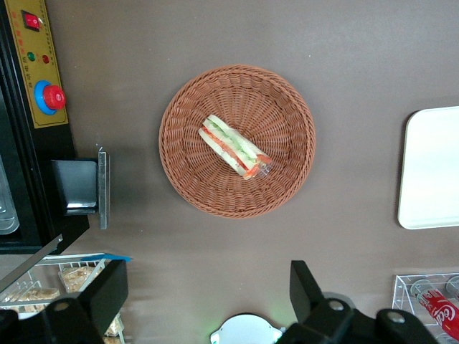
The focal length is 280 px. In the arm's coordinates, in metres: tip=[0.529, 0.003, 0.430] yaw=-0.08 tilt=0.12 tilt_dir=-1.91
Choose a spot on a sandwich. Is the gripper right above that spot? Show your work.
Sandwich: pixel (236, 147)
Where the gripper would land: (229, 152)
Gap right in the image ≈ 0.012 m
Gap up in the image ≈ 0.008 m
Image right, in the arm's axes = (cos(yaw), sin(yaw)) = (cos(-0.08), sin(-0.08)) = (0.997, -0.080)
Image up, in the arm's axes = (-sin(yaw), cos(yaw)) = (0.080, 0.997)
Move = gap right × image right + gap up × image up = 0.012 × (0.997, -0.080) + 0.008 × (0.080, 0.997) = (0.013, 0.007) m
Goal = tip + move = (0.529, 0.003) + (0.013, 0.007) = (0.542, 0.010) m
Distance to move = √(0.013² + 0.007²) = 0.015 m
Lined up (within 0.02 m)? 0.015 < 0.02, so yes
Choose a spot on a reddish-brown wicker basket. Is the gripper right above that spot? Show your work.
Reddish-brown wicker basket: pixel (187, 180)
Where the gripper would land: (229, 152)
Gap right in the image ≈ -0.089 m
Gap up in the image ≈ -0.071 m
Image right, in the arm's axes = (cos(yaw), sin(yaw)) = (cos(-0.08), sin(-0.08)) = (0.997, -0.080)
Image up, in the arm's axes = (-sin(yaw), cos(yaw)) = (0.080, 0.997)
Move = gap right × image right + gap up × image up = -0.089 × (0.997, -0.080) + (-0.071) × (0.080, 0.997) = (-0.094, -0.064) m
Goal = tip + move = (0.529, 0.003) + (-0.094, -0.064) = (0.435, -0.061) m
Distance to move = √((-0.094)² + (-0.064)²) = 0.114 m
Lined up (within 0.02 m)? 0.114 ≥ 0.02, so no
